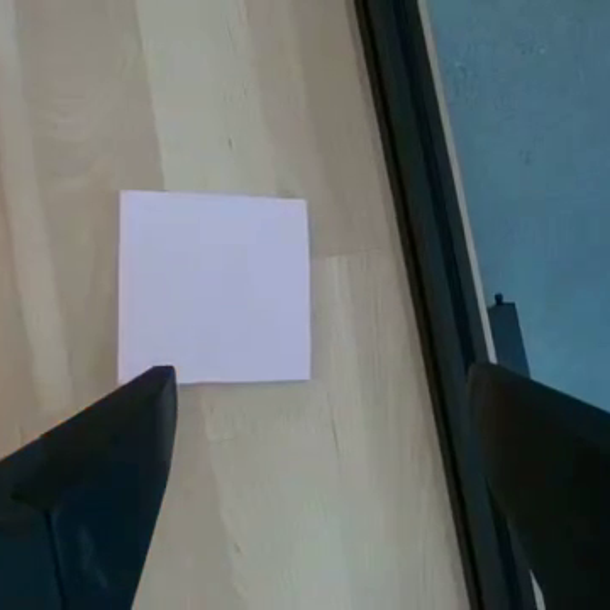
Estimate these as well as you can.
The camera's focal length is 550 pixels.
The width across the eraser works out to 8 centimeters.
